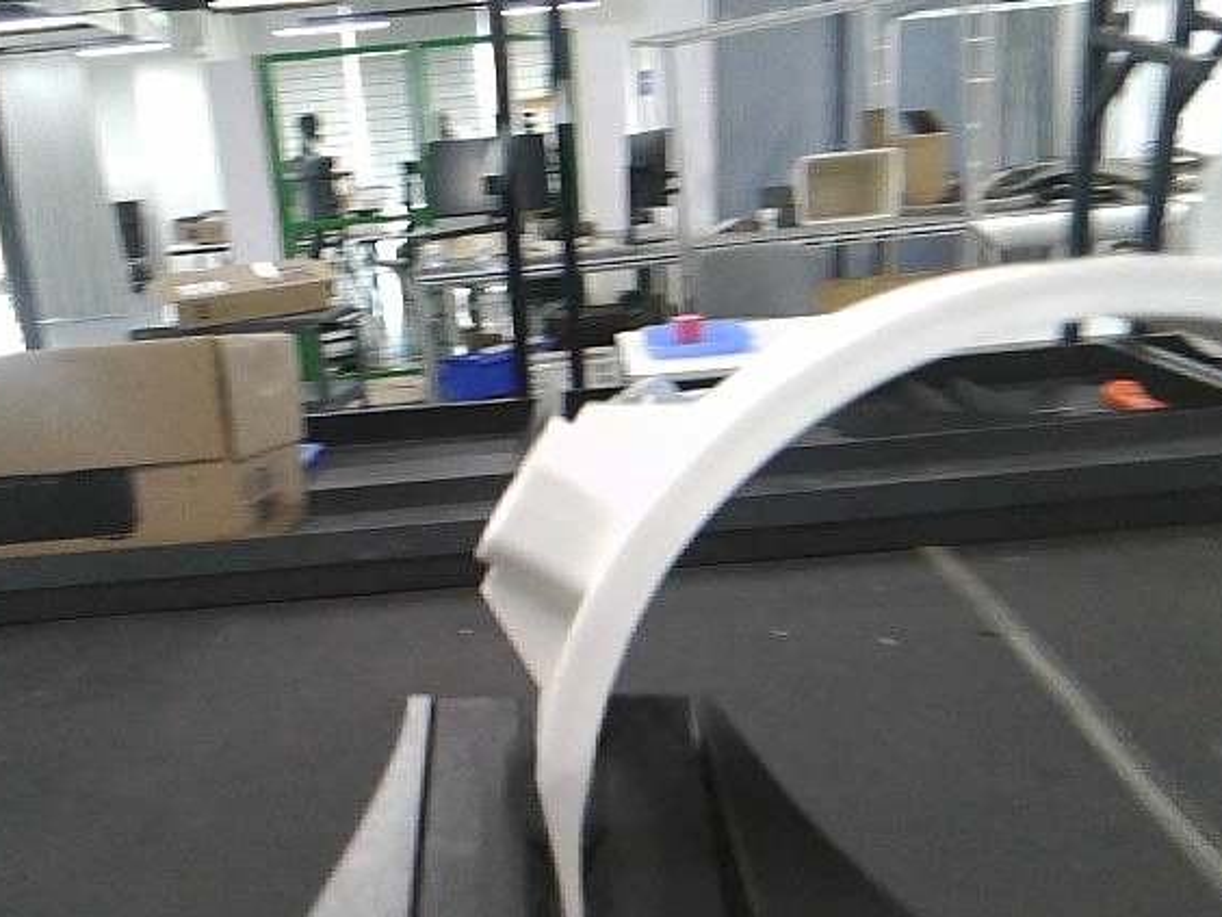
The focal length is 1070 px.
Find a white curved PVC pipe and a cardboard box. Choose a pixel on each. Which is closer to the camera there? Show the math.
White curved PVC pipe: pixel (616, 486), depth ≈ 9.8 cm
Cardboard box: pixel (76, 449), depth ≈ 109.6 cm
Depths: 9.8 < 109.6
Closer: white curved PVC pipe
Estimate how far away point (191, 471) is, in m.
1.10
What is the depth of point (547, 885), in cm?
8.5
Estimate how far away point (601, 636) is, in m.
0.09
